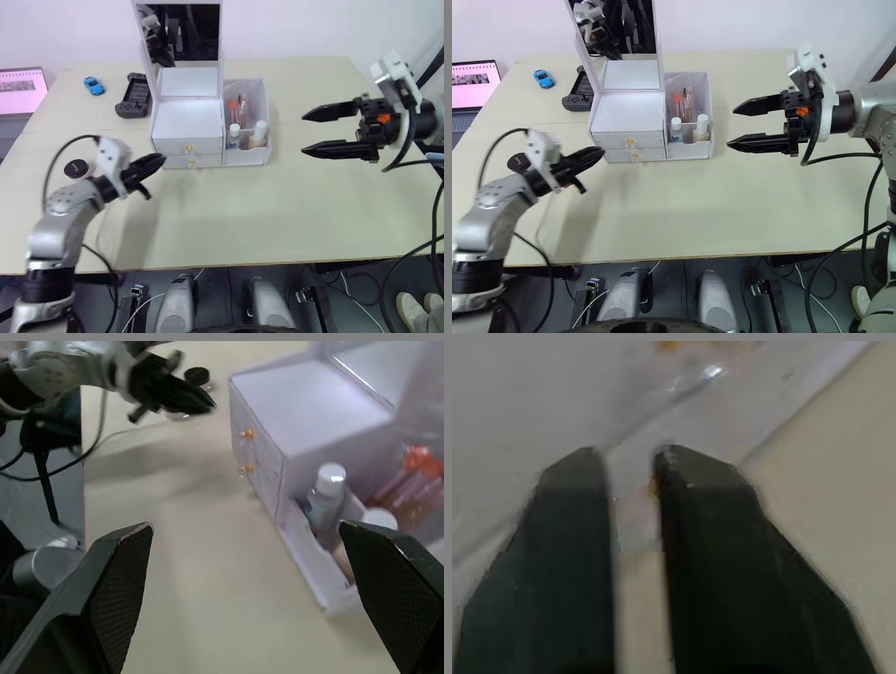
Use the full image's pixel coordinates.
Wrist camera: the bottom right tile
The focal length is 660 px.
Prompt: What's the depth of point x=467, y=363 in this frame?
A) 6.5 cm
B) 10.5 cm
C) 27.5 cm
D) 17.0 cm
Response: B) 10.5 cm

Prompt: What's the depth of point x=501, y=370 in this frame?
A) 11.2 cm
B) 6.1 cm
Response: A) 11.2 cm

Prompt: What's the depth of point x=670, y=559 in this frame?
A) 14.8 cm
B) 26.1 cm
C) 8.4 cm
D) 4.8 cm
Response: C) 8.4 cm

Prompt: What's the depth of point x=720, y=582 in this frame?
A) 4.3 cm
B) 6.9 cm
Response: B) 6.9 cm

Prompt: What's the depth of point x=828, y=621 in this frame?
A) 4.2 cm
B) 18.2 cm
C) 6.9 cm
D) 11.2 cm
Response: C) 6.9 cm

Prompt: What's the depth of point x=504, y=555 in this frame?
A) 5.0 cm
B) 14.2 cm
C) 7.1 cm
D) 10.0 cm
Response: C) 7.1 cm

